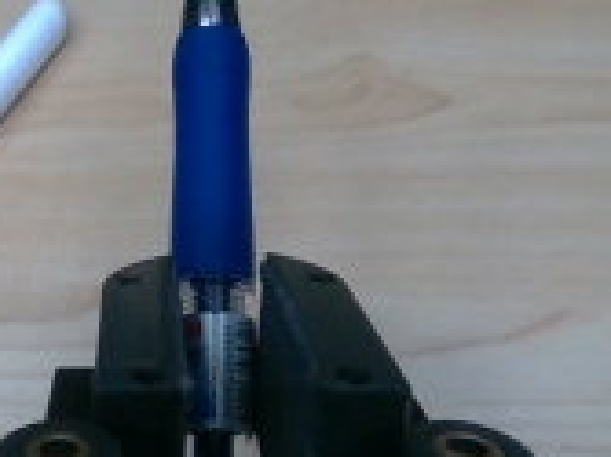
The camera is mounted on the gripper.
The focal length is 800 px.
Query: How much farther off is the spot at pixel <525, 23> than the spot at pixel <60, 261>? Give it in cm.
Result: Approx. 5.5 centimeters.
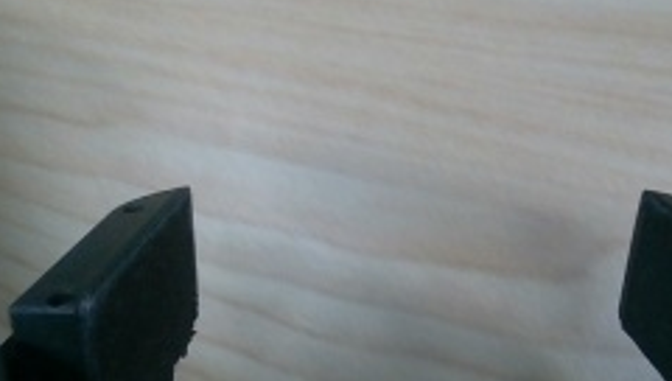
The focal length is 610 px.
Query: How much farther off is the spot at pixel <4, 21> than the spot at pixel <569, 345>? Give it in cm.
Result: Approx. 7.4 centimeters.
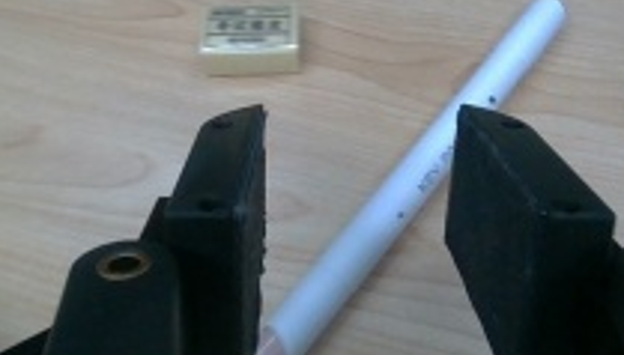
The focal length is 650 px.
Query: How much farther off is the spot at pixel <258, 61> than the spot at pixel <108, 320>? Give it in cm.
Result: Approx. 14.5 centimeters.
